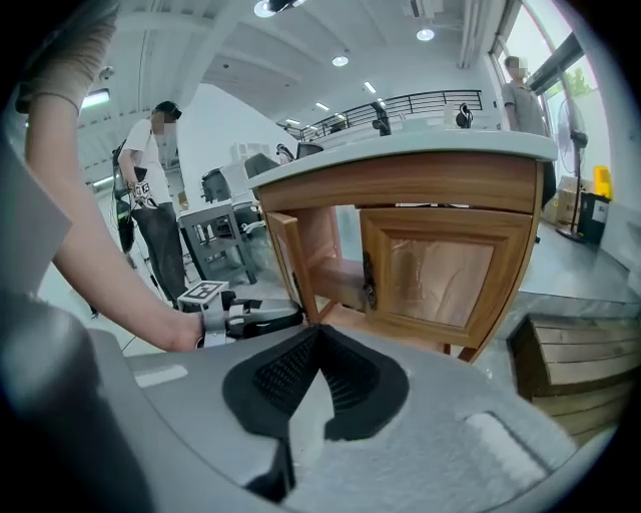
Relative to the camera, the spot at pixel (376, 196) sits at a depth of 22.5 cm.
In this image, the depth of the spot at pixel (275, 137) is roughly 365.0 cm.
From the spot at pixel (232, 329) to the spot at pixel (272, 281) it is 118.4 cm.
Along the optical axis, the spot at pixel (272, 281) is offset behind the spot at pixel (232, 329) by 113.3 cm.
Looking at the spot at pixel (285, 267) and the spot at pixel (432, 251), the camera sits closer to the spot at pixel (432, 251).
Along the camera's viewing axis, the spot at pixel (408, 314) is 28.0 cm out.
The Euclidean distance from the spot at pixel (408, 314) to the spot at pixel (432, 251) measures 15.0 cm.
